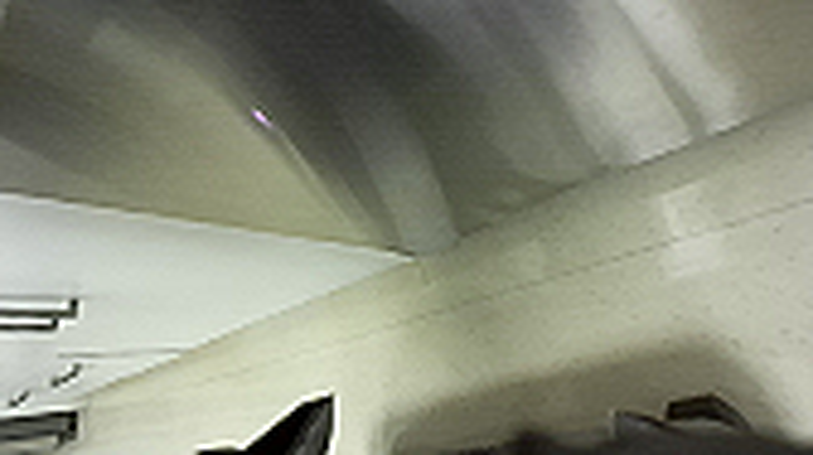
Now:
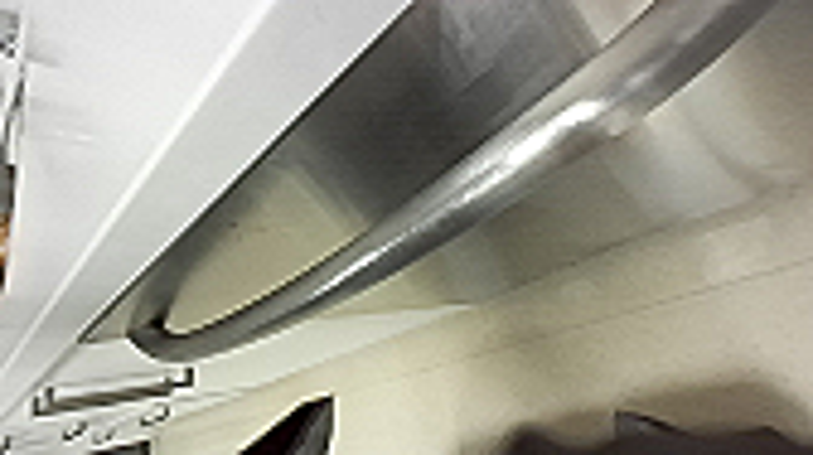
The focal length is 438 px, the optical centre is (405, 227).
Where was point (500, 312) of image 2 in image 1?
[442, 272]
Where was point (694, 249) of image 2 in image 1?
[649, 201]
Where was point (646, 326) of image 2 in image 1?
[592, 287]
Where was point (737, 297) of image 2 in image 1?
[692, 254]
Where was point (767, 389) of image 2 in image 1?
[716, 356]
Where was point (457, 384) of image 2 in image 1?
[391, 352]
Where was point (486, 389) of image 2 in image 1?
[420, 357]
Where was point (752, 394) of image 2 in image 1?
[700, 361]
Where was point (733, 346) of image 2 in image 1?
[683, 307]
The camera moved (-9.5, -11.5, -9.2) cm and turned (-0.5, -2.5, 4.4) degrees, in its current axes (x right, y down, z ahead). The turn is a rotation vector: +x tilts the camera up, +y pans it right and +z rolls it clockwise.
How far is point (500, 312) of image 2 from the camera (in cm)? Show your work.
In image 1: (442, 272)
Lens distortion: small
Without the rotation = (442, 272) rotated by (0.5, 2.5, -4.4) degrees = (464, 265)
Disparity in y = 265 - 312 = -47 px
Pixels from centre = 265 - 227 = 38 px
Depth = (focal length * move down - pixels from centre * move ahead) / disparity = (438 * (-11.5) - 38 * (-9.2)) / (-47) = (-5037 - (-349.6)) / (-47) = -4687.4 / (-47) = 99.7 cm
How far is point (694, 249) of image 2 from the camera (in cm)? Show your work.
In image 1: (649, 201)
Lens distortion: small
Without the rotation = (649, 201) rotated by (0.5, 2.5, -4.4) degrees = (672, 177)
Disparity in y = 177 - 249 = -72 px
Pixels from centre = 177 - 227 = -50 px
Depth = (focal length * move down - pixels from centre * move ahead) / disparity = (438 * (-11.5) - (-50) * (-9.2)) / (-72) = (-5037 - 460) / (-72) = -5497 / (-72) = 76.3 cm
